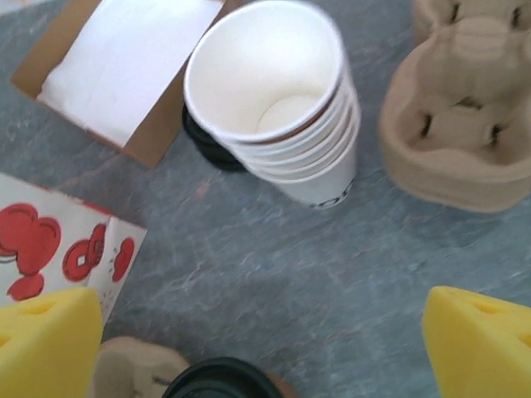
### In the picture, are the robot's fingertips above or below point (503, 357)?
above

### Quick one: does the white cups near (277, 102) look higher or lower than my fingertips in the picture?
higher

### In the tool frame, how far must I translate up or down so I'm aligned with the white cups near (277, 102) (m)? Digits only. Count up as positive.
-0.029

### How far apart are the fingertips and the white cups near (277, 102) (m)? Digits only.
0.224

